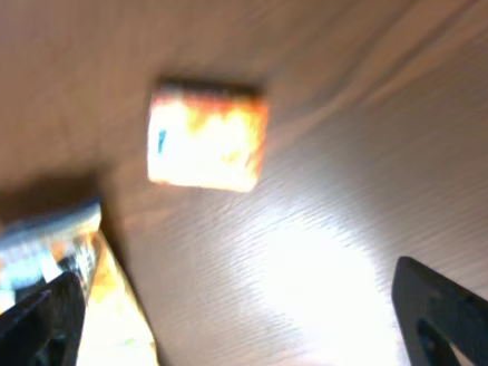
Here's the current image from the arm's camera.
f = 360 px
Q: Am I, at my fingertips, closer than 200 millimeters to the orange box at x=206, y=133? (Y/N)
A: Y.
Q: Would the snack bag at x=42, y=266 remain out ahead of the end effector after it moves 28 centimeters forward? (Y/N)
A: N.
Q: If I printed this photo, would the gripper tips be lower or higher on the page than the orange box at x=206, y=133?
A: The gripper tips are lower in the photo.
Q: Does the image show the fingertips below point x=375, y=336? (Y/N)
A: N.
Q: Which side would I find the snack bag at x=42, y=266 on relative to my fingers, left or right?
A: Left for the snack bag at x=42, y=266.
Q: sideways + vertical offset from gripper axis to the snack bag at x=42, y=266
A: Move the gripper 123 millimeters left and 89 millimeters down.
